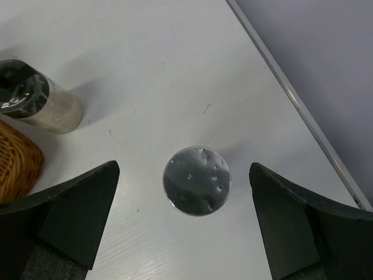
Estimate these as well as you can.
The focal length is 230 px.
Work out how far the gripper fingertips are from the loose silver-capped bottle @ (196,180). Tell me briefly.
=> From the end effector fingertips to the loose silver-capped bottle @ (196,180) it is 39 millimetres.
